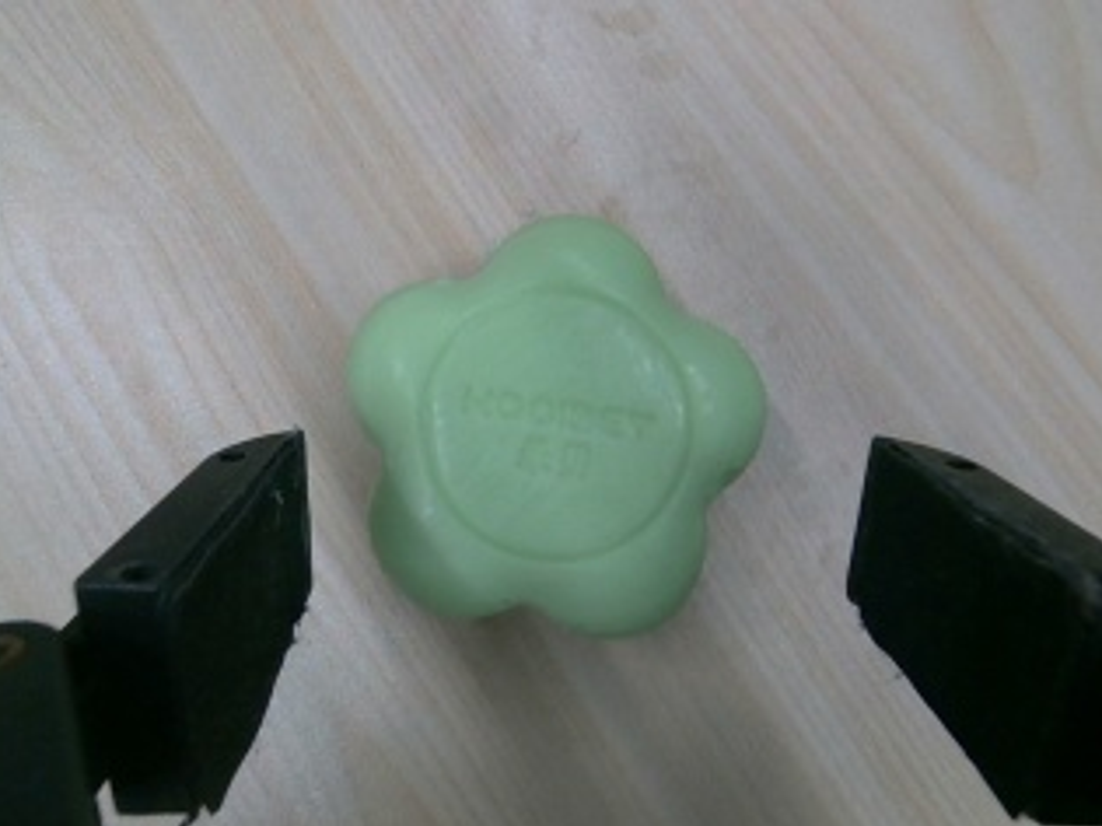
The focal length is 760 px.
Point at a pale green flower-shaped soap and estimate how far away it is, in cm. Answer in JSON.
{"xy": [561, 404], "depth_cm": 10.8}
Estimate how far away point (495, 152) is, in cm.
14.6
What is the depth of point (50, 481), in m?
0.138
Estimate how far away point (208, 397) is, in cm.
14.1
